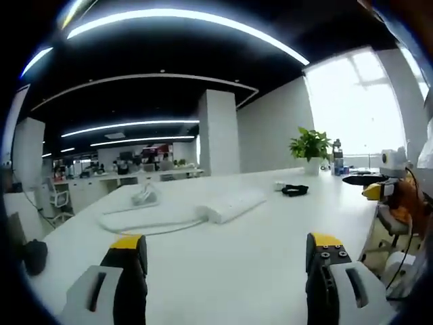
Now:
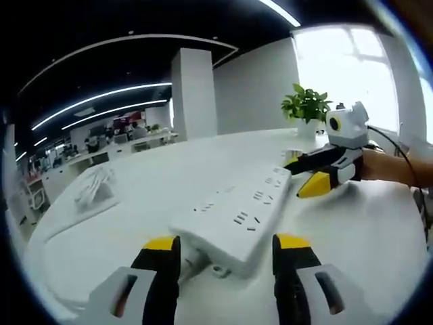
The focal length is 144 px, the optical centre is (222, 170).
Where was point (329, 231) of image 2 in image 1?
[271, 217]
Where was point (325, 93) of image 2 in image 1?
[324, 133]
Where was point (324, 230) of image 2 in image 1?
[269, 217]
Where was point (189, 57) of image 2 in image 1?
[214, 99]
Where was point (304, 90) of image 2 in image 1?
[308, 131]
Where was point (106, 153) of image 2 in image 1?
[135, 177]
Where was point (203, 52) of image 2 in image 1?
[227, 94]
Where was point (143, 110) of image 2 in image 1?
[171, 143]
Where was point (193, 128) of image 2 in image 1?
[217, 166]
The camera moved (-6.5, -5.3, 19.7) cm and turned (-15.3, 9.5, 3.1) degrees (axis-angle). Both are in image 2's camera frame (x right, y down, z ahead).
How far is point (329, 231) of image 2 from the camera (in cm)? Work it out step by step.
Same point in image 1: (271, 217)
Lens distortion: too large to triangulate
Estimated depth ≈ 12.2 cm
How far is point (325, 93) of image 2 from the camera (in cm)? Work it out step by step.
Same point in image 1: (324, 133)
Lens distortion: too large to triangulate
Estimated depth ≈ 63.8 cm
